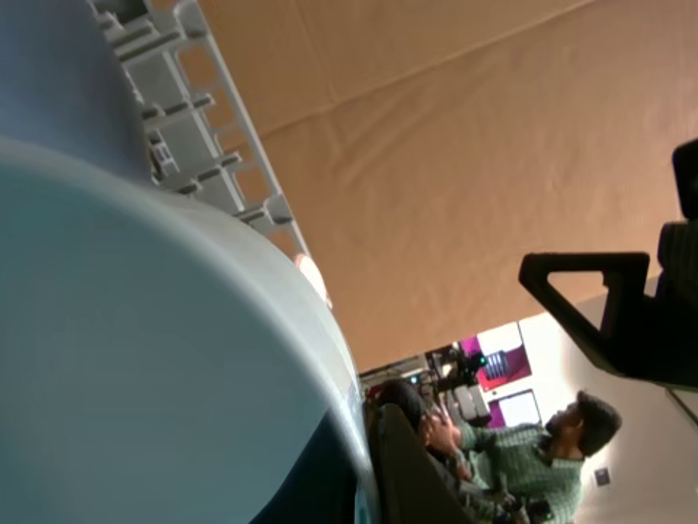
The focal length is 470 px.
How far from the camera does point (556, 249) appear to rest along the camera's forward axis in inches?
26.88

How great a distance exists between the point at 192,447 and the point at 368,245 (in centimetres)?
56.9

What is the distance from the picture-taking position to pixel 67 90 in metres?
0.190

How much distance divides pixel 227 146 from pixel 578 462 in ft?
6.089

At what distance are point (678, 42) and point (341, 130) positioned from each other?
0.436 metres

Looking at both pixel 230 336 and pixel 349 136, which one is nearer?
pixel 230 336

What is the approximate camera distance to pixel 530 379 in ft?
9.331

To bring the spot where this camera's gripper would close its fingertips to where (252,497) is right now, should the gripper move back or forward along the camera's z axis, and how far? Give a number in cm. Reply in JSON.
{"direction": "forward", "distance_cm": 3.6}

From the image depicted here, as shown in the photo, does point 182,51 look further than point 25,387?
Yes

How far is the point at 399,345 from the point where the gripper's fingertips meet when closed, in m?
0.680

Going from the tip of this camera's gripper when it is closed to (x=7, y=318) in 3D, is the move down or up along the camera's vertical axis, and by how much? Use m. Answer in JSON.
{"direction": "up", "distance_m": 0.020}

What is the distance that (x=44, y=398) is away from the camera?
0.126 m

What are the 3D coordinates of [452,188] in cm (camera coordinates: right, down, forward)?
(14.5, -10.2, 65.3)

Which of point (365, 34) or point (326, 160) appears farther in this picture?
point (326, 160)

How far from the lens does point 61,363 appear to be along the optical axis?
0.410ft

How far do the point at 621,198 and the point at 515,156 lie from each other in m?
0.168

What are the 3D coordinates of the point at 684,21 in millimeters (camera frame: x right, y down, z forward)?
(411, -295, 557)

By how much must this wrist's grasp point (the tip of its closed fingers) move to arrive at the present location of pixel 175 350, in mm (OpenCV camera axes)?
(-48, -11, 30)

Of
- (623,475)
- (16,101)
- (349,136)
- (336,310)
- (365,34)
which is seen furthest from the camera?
(623,475)

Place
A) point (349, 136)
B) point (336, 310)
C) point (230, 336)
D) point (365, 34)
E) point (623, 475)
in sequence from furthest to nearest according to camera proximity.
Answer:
point (623, 475) → point (336, 310) → point (349, 136) → point (365, 34) → point (230, 336)

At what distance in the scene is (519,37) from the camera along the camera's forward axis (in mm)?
573

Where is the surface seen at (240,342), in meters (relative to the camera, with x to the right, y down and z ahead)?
(-0.027, 0.020, 0.121)

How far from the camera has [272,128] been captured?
630 millimetres

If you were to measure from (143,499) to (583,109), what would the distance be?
2.134ft

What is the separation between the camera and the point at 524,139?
2.037 feet

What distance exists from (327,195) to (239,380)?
1.813 ft

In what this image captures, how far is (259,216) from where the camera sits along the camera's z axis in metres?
0.482
